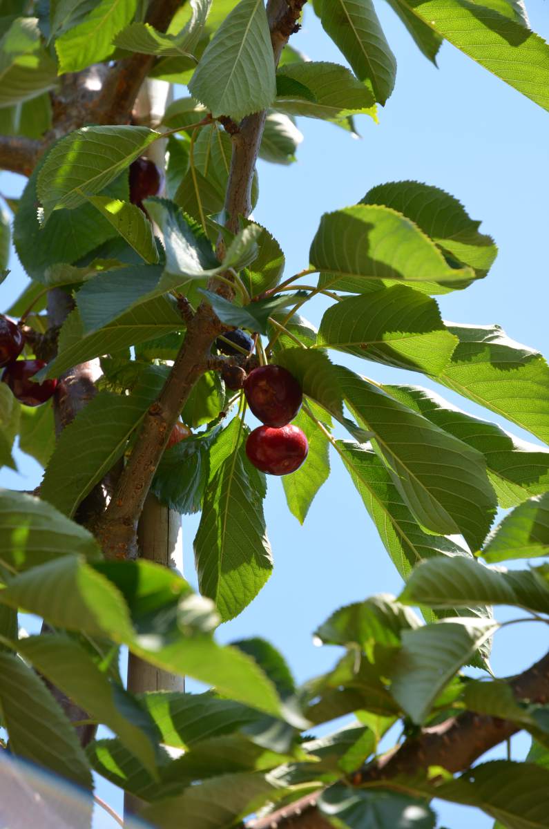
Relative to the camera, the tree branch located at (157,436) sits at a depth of 54.0 cm.
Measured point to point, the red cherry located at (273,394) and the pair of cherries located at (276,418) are 1.3 cm apart.
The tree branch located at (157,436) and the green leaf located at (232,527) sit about 8.3 cm from each other.
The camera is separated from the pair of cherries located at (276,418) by 52.7 cm.
